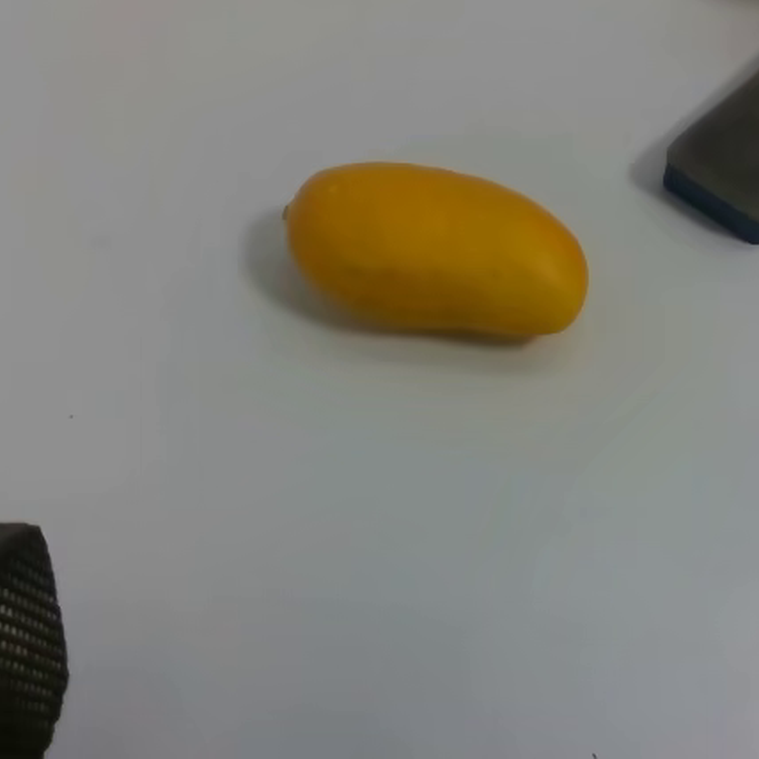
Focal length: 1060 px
Question: Please say whether the mango at pixel (433, 250) lies to the right of the robot's hand. True or false?
Answer: false

Question: Estimate the camera's range to the mango at pixel (433, 250). Roughly is fine. Say it as you would aloud.
Answer: three hundred eight millimetres

